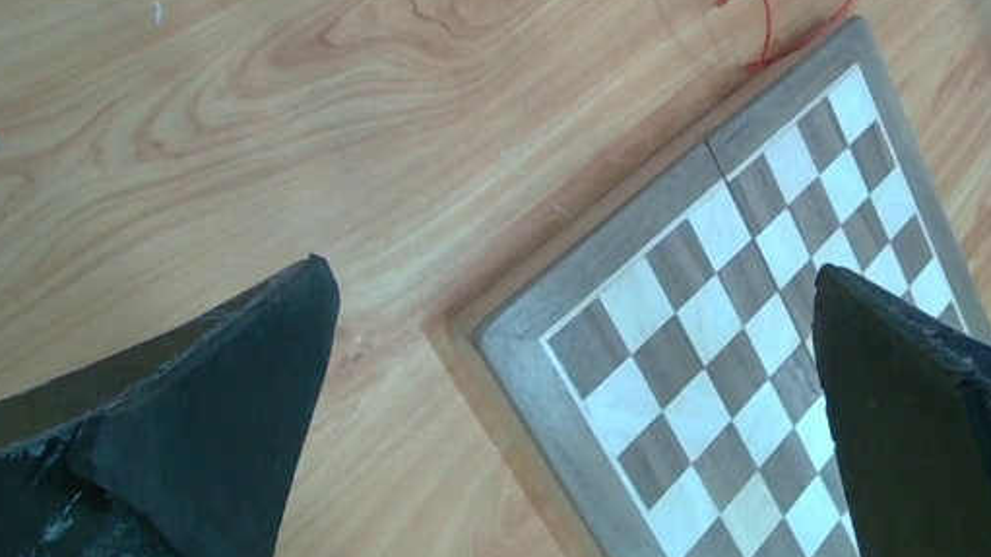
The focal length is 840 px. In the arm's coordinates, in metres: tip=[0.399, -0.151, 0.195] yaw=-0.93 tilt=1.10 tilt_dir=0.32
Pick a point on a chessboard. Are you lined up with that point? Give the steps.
Chessboard: pixel (639, 334)
Going straight down, the gripper lands at: (301, 279)
Error right in the picture ≈ 0.139 m
Error up in the picture ≈ -0.023 m
Picture right, in the arm's axes = (cos(yaw), sin(yaw)) = (cos(-0.93), sin(-0.93)) = (0.598, -0.802)
Picture up, in the arm's axes = (-sin(yaw), cos(yaw)) = (0.802, 0.598)
Move = error right * picture right + error up * picture up = 0.139 * (0.598, -0.802) + (-0.023) * (0.802, 0.598) = (0.065, -0.125) m
Target = tip + move = (0.399, -0.151) + (0.065, -0.125) = (0.464, -0.276) m
Distance to move = sqrt(0.065^2 + (-0.125)^2) = 0.141 m
Lined up (within 0.02 m)? 0.141 >= 0.02, so no
